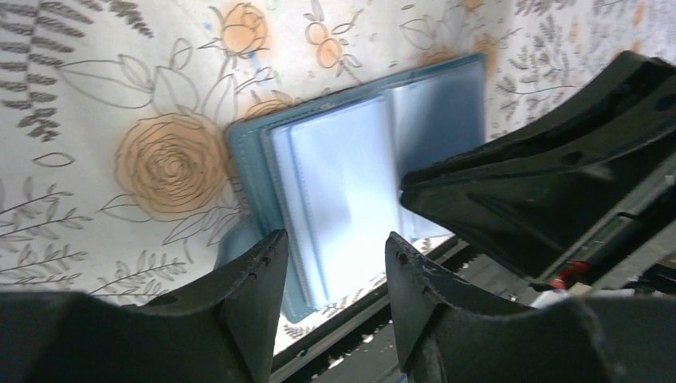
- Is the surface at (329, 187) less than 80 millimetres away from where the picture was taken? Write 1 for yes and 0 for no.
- 0
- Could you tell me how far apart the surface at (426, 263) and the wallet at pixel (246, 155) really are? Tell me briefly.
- Roughly 81 millimetres.
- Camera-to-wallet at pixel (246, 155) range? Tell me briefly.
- About 139 millimetres from the camera.
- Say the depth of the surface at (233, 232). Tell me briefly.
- Roughly 148 millimetres.
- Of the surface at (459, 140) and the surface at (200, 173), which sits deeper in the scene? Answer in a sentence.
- That's the surface at (459, 140).
